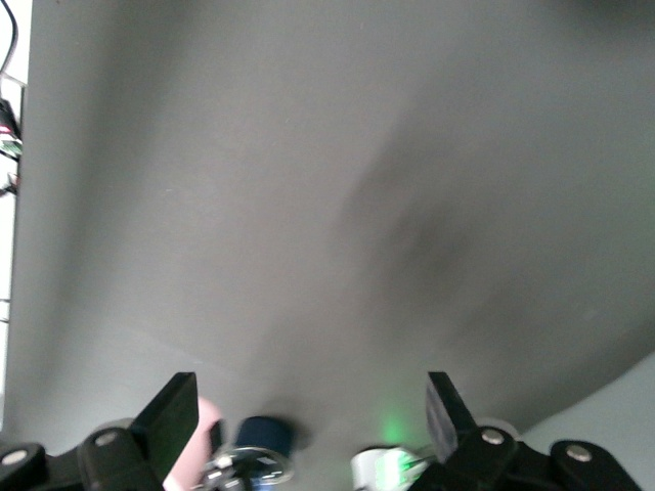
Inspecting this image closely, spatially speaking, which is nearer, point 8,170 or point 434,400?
point 434,400

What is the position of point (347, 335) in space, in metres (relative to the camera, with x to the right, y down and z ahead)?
(0.035, 0.178, 0.801)

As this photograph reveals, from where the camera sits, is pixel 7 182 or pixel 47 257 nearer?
pixel 7 182

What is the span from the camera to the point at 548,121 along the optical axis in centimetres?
54.7

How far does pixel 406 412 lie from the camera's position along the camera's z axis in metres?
0.92

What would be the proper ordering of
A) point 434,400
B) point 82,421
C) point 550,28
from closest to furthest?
point 434,400
point 550,28
point 82,421

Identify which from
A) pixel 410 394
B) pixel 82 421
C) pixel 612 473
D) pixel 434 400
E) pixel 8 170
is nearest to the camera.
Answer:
pixel 612 473

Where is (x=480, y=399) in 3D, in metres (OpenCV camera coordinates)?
(0.333, 0.338, 0.873)

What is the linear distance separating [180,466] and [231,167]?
0.57m

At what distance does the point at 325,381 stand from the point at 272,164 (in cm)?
51.0

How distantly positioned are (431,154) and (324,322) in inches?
15.20

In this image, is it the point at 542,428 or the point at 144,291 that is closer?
the point at 144,291

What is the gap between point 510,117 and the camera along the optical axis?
548 mm

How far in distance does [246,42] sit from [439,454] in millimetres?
544

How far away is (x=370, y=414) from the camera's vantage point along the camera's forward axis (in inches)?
36.85

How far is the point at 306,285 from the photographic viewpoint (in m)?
0.74

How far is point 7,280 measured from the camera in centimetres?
80.5

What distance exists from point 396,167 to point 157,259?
0.47m

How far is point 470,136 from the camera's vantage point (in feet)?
1.86

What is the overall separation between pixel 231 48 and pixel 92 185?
34.2cm

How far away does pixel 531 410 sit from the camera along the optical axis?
0.88 metres

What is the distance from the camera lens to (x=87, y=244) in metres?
0.73

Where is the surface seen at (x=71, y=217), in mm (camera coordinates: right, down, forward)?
(-464, -53, 704)
